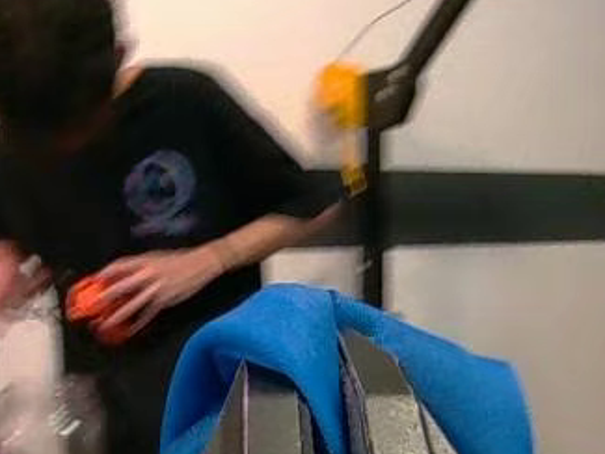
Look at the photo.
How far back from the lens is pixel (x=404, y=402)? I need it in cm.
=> Looks like 8.6 centimeters.
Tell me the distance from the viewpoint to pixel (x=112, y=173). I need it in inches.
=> About 41.3 inches from the camera.
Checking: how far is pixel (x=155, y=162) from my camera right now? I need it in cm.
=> Maybe 106.0 centimeters.
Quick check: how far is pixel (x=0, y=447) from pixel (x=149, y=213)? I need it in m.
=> I get 0.391 meters.
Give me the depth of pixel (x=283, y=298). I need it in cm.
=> Around 11.2 centimeters.
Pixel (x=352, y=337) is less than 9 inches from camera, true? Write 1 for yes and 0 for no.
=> 1
